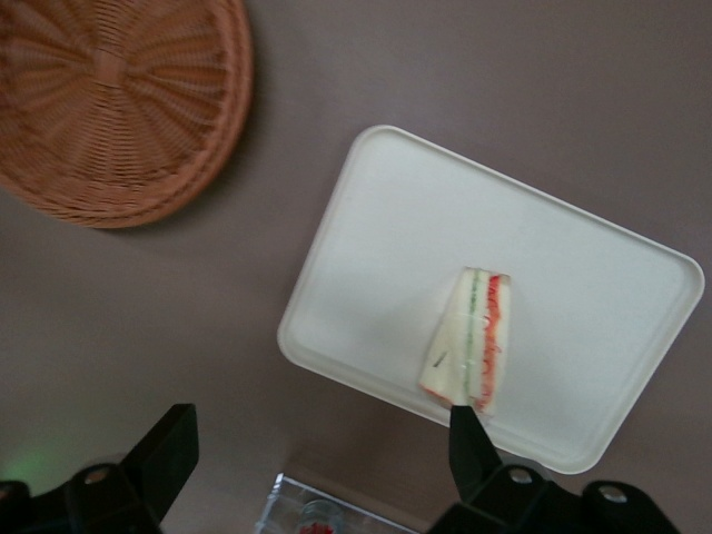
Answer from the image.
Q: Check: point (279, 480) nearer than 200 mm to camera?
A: No.
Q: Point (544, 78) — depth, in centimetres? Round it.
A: 40 cm.
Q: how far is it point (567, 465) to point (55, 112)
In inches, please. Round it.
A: 26 in.
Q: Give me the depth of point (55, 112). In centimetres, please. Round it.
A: 42 cm.
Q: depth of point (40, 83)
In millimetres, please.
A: 419 mm.
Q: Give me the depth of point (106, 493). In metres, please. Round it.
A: 0.10 m.
